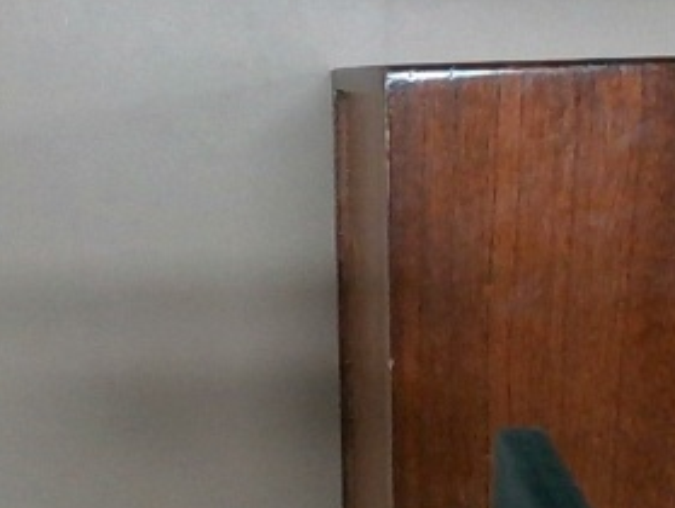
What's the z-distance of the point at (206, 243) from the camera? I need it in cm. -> The depth is 56.0 centimetres.
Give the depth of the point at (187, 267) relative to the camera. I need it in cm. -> 56.2 centimetres or so.
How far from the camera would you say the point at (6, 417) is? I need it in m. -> It's roughly 0.566 metres from the lens.
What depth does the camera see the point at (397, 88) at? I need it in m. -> Its depth is about 0.346 metres.
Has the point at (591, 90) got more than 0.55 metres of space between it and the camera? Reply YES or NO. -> NO
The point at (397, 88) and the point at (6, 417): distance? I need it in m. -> Just about 0.353 metres.
